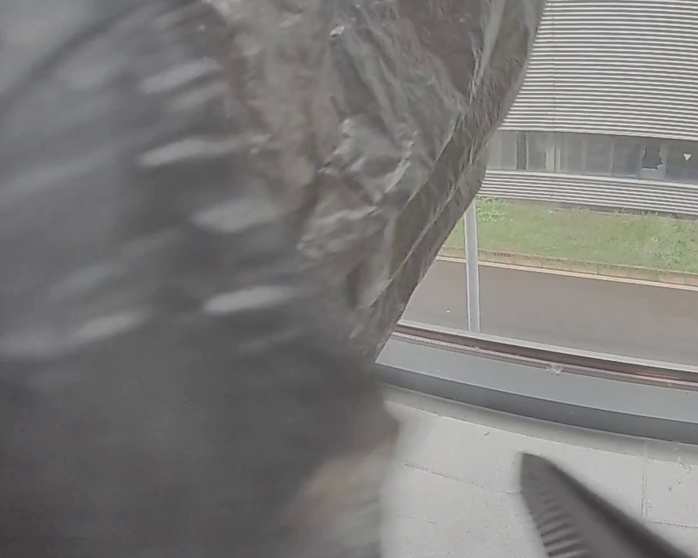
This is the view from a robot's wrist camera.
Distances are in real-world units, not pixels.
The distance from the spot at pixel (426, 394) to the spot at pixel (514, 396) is 139mm.
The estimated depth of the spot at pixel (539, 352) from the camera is 561mm.
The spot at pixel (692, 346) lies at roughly 452mm from the camera.
